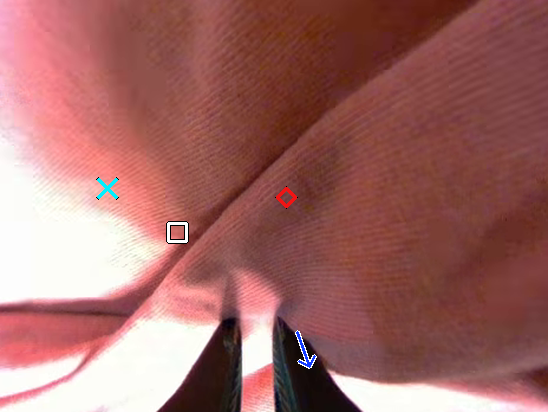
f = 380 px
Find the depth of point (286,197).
8 centimeters.
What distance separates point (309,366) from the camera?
7 centimeters.
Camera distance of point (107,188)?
8 centimeters.
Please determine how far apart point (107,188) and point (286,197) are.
4 centimeters.
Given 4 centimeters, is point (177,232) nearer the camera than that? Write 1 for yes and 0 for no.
0
